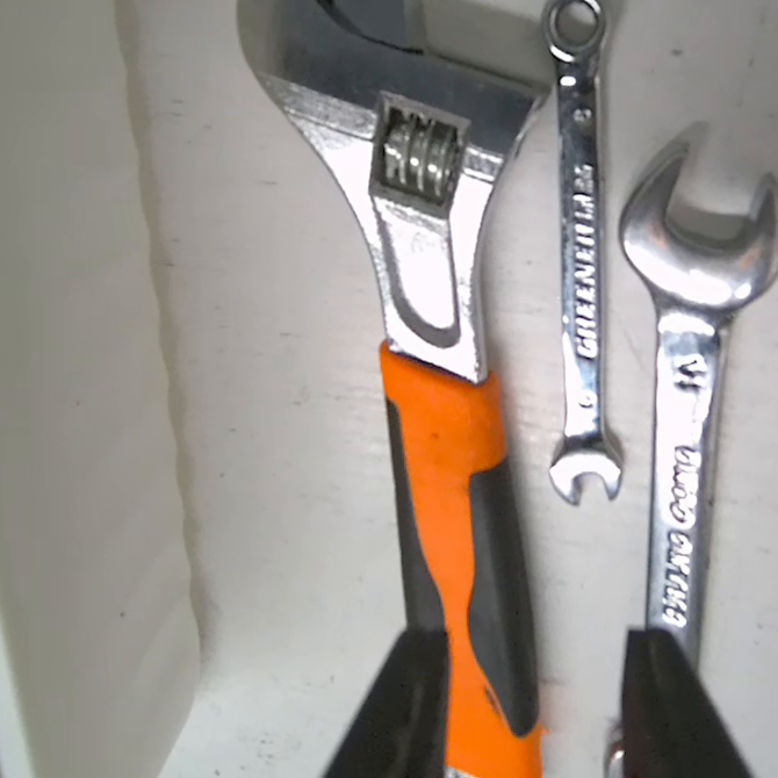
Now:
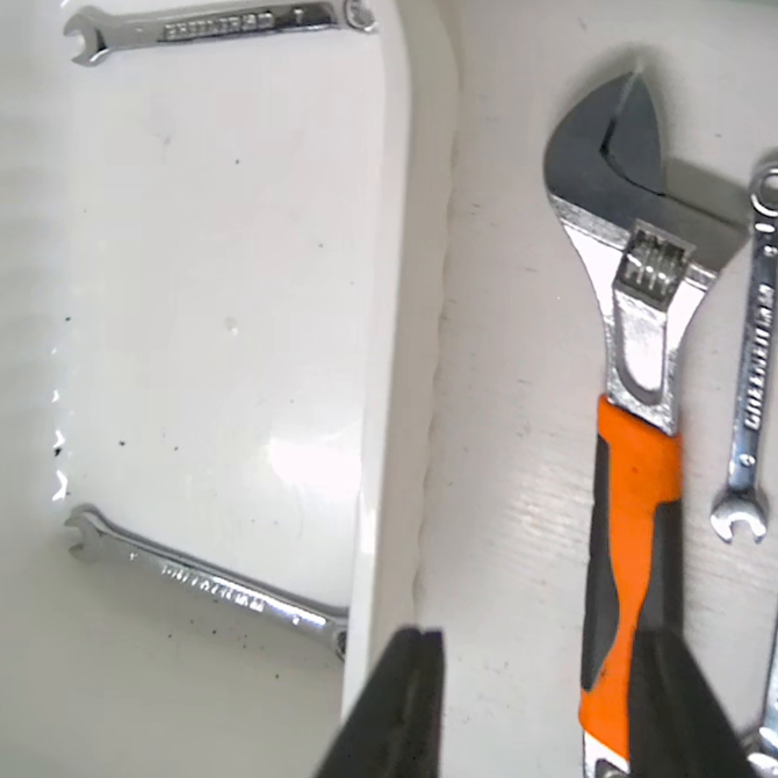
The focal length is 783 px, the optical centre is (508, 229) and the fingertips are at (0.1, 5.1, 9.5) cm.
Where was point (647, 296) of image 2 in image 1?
[418, 200]
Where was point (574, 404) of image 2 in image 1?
[357, 356]
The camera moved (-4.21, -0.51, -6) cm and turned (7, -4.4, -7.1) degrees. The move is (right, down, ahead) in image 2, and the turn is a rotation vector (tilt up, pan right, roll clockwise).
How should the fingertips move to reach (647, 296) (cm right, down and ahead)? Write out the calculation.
Same point in image 1: (418, 200)
Lens distortion: small
Without the rotation = (418, 200) rotated by (-7, 4.4, 7.1) degrees = (477, 288)
Shift in x = 477 − 647 = -170 px
Pixels from centre = 477 − 508 = -31 px
Depth = (focal length × move right − pixels from centre × move ahead) ÷ shift = (783 × (-4.21) − (-31) × (-6)) ÷ (-170) = (-3296.43 − 186) ÷ (-170) = -3482.43 ÷ (-170) = 20.5 cm
Right of the camera = (x − centre x) × depth ÷ focal length = (647 − 508) × 20.5 ÷ 783 = 3.6 cm
Down from the camera = (y − centre y) × depth ÷ focal length = (296 − 229) × 20.5 ÷ 783 = 1.8 cm
From the fingertips = (right, down, depth) − fingertips = (3.6, 1.8, 20.5) − (0.1, 5.1, 9.5) = (3.5, -3.3, 11.0) cm
Between the fingers? no
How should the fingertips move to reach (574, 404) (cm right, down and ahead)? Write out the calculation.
Same point in image 1: (357, 356)
Lens distortion: small
Without the rotation = (357, 356) rotated by (-7, 4.4, 7.1) degrees = (395, 438)
Shift in x = 395 − 574 = -179 px
Pixels from centre = 395 − 508 = -113 px
Depth = (focal length × move right − pixels from centre × move ahead) ÷ shift = (783 × (-4.21) − (-113) × (-6)) ÷ (-179) = (-3296.43 − 678) ÷ (-179) = -3974.43 ÷ (-179) = 22.2 cm
Right of the camera ≈ 1.9 cm
Down from the camera ≈ 4.6 cm
From the fingertips = (right, down, depth) − fingertips = (1.9, 4.6, 22.2) − (0.1, 5.1, 9.5) = (1.8, -0.5, 12.7) cm
Between the fingers? no
